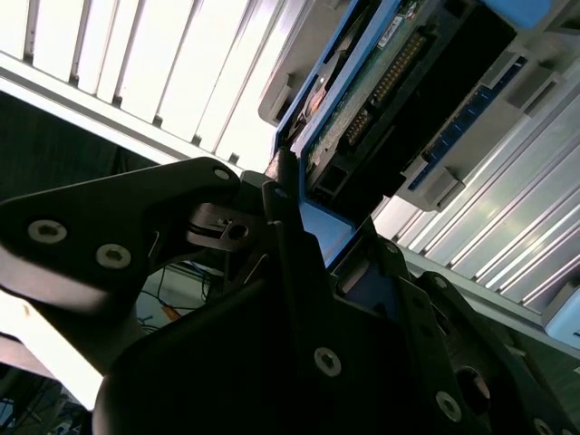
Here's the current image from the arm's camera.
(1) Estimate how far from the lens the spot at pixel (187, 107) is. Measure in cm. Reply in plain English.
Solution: The distance from the camera to the spot at pixel (187, 107) is 33.2 centimetres.
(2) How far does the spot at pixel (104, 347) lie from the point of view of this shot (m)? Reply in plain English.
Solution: The distance from the camera to the spot at pixel (104, 347) is 0.067 metres.
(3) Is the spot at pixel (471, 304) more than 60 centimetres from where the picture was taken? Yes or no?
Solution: no
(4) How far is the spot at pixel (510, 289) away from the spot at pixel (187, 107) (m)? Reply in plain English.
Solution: The actual distance between the spot at pixel (510, 289) and the spot at pixel (187, 107) is close to 0.424 metres.
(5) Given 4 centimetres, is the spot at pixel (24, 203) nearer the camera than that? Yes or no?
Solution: no
